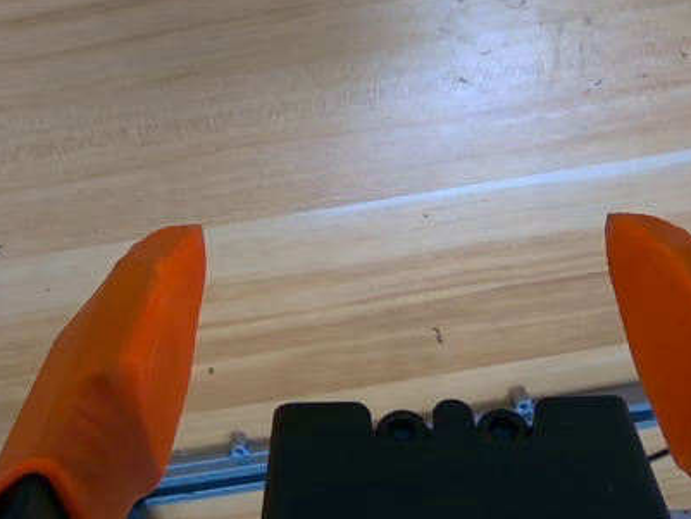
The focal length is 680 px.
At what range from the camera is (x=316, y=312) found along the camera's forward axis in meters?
0.303

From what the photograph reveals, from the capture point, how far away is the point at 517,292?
0.302 metres

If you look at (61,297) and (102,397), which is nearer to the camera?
(102,397)

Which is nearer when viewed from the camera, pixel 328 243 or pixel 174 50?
pixel 174 50

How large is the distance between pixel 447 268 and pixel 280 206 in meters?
0.077

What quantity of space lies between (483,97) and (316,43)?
6.9 cm

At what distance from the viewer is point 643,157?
0.903 feet

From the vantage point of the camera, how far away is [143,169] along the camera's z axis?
0.892 ft

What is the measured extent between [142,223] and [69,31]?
0.080 m

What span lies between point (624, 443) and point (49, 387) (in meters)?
0.073

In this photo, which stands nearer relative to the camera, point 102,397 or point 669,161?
point 102,397

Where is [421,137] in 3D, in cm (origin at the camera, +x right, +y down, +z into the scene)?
(3.0, -4.9, 26.9)

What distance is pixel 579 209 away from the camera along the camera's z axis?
28.5 centimetres

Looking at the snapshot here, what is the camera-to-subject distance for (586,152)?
27.3cm

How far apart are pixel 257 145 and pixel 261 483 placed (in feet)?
0.522

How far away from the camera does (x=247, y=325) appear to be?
30.6 centimetres

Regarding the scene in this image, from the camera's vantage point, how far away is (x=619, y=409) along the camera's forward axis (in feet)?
0.261

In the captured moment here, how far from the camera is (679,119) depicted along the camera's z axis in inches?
10.56

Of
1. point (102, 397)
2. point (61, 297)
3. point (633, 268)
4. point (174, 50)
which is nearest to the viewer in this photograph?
point (102, 397)

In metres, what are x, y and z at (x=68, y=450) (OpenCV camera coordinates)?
(-0.034, 0.023, 0.086)

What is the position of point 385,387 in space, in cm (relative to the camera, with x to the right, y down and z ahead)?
(1.9, 5.9, 32.3)

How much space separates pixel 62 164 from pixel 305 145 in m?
0.097

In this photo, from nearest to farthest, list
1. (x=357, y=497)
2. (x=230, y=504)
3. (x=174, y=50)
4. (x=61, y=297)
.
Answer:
(x=357, y=497)
(x=174, y=50)
(x=61, y=297)
(x=230, y=504)
